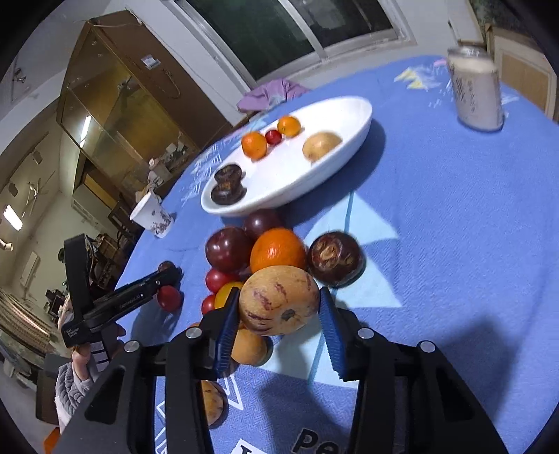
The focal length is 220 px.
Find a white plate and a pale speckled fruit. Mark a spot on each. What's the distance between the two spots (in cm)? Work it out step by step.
White plate: pixel (284, 161), depth ~ 28.7 cm
Pale speckled fruit: pixel (280, 298), depth ~ 10.2 cm
Offset across the image ~ 13.7 cm
Depth offset = 28.7 - 10.2 = 18.5 cm
Total distance = sqrt(offset across the image**2 + depth offset**2) = sqrt(13.7**2 + 18.5**2) = 23.0 cm
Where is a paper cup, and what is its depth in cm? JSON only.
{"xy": [148, 213], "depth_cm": 37.2}
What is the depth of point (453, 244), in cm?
11.0
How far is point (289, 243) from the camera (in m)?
0.148
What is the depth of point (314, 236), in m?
0.185
